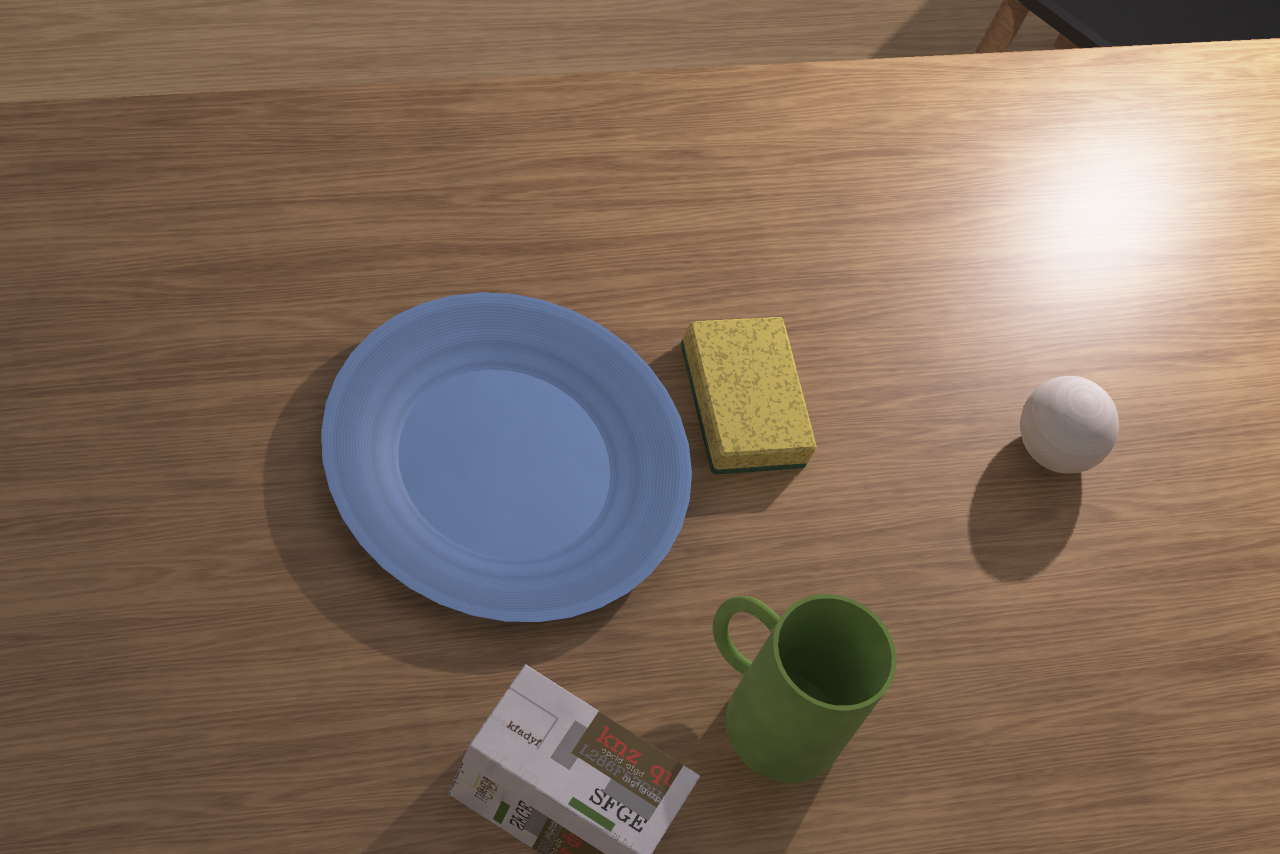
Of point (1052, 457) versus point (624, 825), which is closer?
point (624, 825)

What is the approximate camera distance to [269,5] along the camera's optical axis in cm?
308.2

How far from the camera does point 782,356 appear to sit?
1.886 m

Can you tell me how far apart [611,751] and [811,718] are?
0.123 m

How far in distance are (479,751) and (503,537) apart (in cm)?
19.6

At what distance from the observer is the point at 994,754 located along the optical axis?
1.804m

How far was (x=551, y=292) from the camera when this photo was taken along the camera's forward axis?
190.2 centimetres

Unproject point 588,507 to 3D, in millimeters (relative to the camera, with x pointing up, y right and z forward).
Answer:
(-52, -34, 1820)

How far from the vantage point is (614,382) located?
6.113ft

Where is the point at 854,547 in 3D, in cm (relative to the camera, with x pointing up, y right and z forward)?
(-8.0, 14.3, 185.7)

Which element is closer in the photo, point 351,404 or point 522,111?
point 351,404

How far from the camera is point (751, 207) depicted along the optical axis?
1978 mm

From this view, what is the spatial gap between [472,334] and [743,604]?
0.935ft

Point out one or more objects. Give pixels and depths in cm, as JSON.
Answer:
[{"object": "sponge", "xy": [747, 395], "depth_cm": 186.4}, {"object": "plate", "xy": [506, 457], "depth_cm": 182.5}]

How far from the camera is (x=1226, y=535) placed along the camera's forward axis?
1932 millimetres

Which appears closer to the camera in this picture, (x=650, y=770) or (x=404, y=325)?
(x=650, y=770)

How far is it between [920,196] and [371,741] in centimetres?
60.0

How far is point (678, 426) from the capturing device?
185.1 cm
